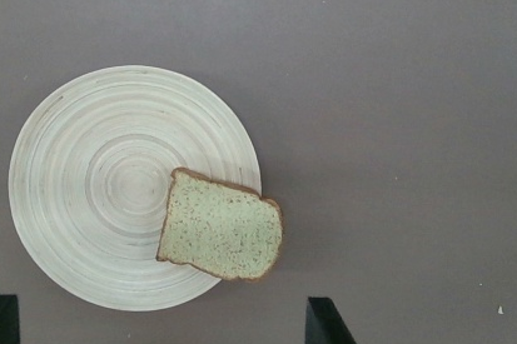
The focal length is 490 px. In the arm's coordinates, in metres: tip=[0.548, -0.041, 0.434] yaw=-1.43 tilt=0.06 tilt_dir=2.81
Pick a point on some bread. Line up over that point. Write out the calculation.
Bread: pixel (223, 230)
Going straight down, the gripper lands at: (197, 124)
Error right in the image ~ 0.028 m
Error up in the image ~ -0.120 m
Image right, in the arm's axes = (cos(yaw), sin(yaw)) = (cos(-1.43), sin(-1.43)) = (0.140, -0.990)
Image up, in the arm's axes = (-sin(yaw), cos(yaw)) = (0.990, 0.140)
Move = error right * image right + error up * image up = 0.028 * (0.140, -0.990) + (-0.120) * (0.990, 0.140) = (-0.115, -0.045) m
New position = tip + move = (0.548, -0.041) + (-0.115, -0.045) = (0.433, -0.086) m
Distance to move = sqrt((-0.115)**2 + (-0.045)**2) = 0.123 m
Lined up before moving (within 0.02 m)? 0.123 >= 0.02, so no
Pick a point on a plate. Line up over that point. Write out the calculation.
Plate: pixel (98, 151)
Going straight down, the gripper lands at: (197, 124)
Error right in the image ~ -0.122 m
Error up in the image ~ -0.033 m
Image right, in the arm's axes = (cos(yaw), sin(yaw)) = (cos(-1.43), sin(-1.43)) = (0.140, -0.990)
Image up, in the arm's axes = (-sin(yaw), cos(yaw)) = (0.990, 0.140)
Move = error right * image right + error up * image up = -0.122 * (0.140, -0.990) + (-0.033) * (0.990, 0.140) = (-0.050, 0.116) m
New position = tip + move = (0.548, -0.041) + (-0.050, 0.116) = (0.498, 0.075) m
Distance to move = sqrt((-0.050)**2 + 0.116**2) = 0.126 m
Lined up before moving (within 0.02 m)? 0.126 >= 0.02, so no
